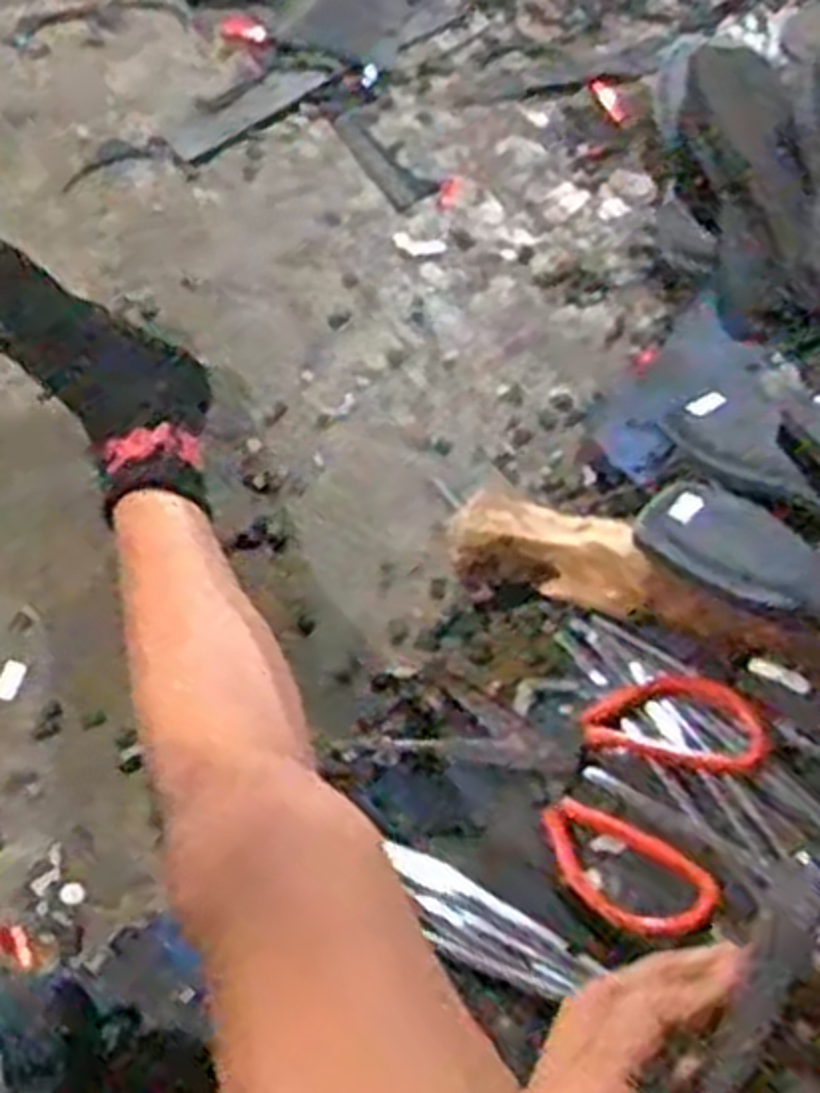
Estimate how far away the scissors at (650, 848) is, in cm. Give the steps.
Opposite edges: (691, 673), (609, 924)
Physical span across the line of sight ≈ 15.1 cm
Apparent span = √((691 − 609)² + (924 − 673)²) = 264 px
Focal length ≈ 1460 px
Distance = focal length × physical span ÷ apparent span = 1460 × 15.1 ÷ 264 = 83.5 cm
